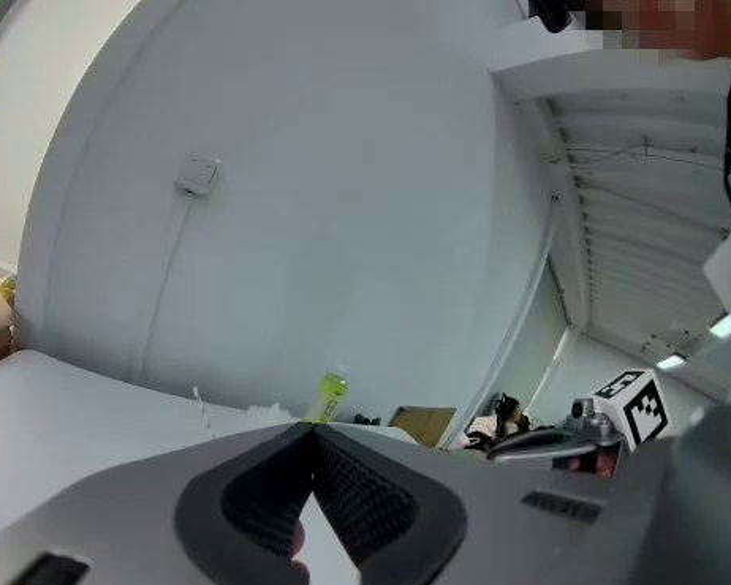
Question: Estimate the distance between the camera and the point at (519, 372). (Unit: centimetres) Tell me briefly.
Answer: About 277.7 centimeters.

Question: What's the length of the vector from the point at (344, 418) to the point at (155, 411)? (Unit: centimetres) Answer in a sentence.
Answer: They're about 67.6 centimeters apart.

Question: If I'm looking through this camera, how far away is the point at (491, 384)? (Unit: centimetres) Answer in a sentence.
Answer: The point at (491, 384) sits about 162.0 centimeters away.

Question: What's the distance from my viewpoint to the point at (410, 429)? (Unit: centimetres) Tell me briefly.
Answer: About 115.2 centimeters from the camera.

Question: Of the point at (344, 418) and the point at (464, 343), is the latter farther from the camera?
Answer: yes

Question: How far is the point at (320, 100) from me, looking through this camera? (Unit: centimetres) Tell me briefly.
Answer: Depth: 53.3 centimeters.

